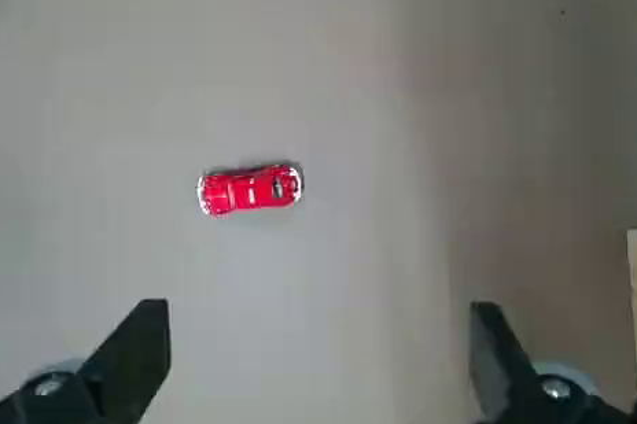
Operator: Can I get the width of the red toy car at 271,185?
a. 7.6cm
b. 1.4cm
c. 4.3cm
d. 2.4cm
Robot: c. 4.3cm
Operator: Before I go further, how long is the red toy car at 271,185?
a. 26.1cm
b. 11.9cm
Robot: b. 11.9cm
